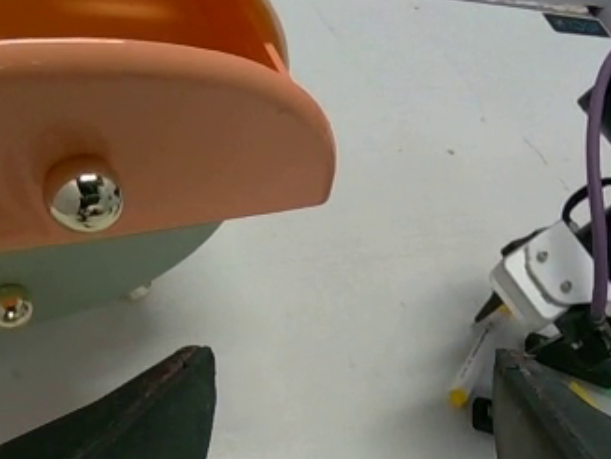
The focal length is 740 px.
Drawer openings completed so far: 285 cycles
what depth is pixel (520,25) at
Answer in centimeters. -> approximately 84.8 cm
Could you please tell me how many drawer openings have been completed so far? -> 285 cycles
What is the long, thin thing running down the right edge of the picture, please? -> A purple cable
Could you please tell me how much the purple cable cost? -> I'm sorry, but the price can't be told from this photo.
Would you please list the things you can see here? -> I can see an orange drawer-like piece with a shiny round knob, a pale green piece below it with another knob, a white surface, a pen-like item with a yellow end, a purple cable, a white block-like part and dark gripper fingers.
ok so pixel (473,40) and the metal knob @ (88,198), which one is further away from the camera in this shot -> pixel (473,40)
